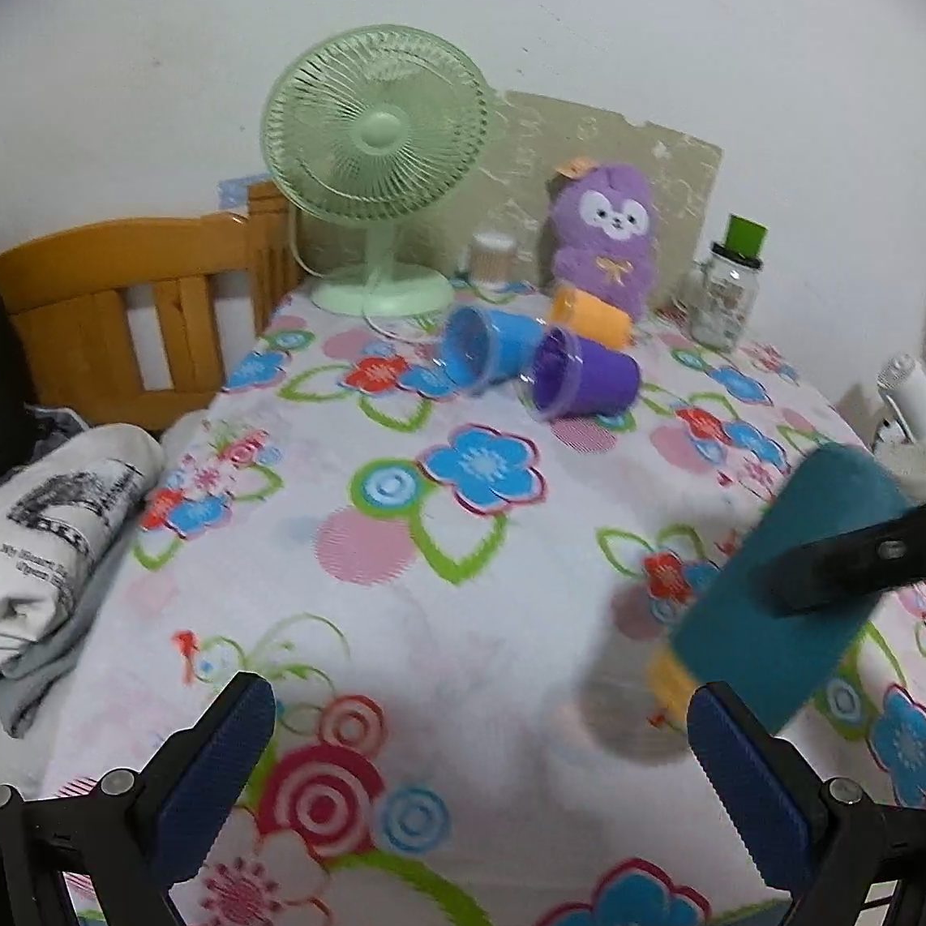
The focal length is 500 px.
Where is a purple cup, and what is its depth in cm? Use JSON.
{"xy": [574, 376], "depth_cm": 34.4}
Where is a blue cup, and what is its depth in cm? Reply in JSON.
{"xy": [488, 347], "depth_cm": 37.8}
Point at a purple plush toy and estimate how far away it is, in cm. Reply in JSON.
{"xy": [601, 215], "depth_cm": 51.2}
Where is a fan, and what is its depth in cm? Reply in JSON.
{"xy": [375, 123], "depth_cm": 31.8}
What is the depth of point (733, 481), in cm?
36.7
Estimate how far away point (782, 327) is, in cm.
69.6
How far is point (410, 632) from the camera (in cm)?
24.0
